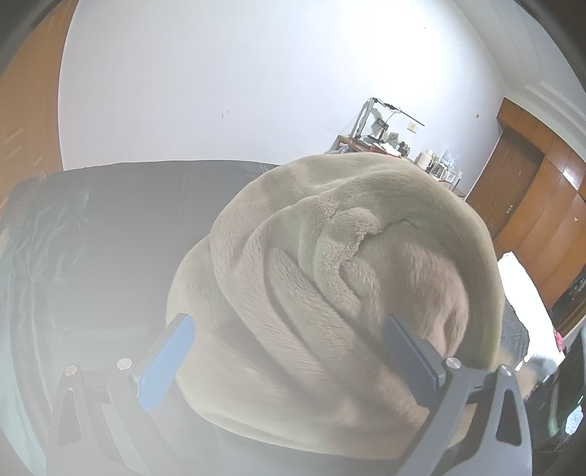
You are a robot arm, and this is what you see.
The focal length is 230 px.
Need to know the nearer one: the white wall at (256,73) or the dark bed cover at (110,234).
The dark bed cover

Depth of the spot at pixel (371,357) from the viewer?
9.2 cm

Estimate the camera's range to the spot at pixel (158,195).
29.9 cm

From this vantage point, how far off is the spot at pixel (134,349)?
14.8 cm

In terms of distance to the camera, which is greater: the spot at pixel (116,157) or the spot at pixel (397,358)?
The spot at pixel (116,157)

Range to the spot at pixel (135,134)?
112.4 cm

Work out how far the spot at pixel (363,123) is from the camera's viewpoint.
160.4 cm

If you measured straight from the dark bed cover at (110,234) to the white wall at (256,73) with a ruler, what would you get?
144.4 cm

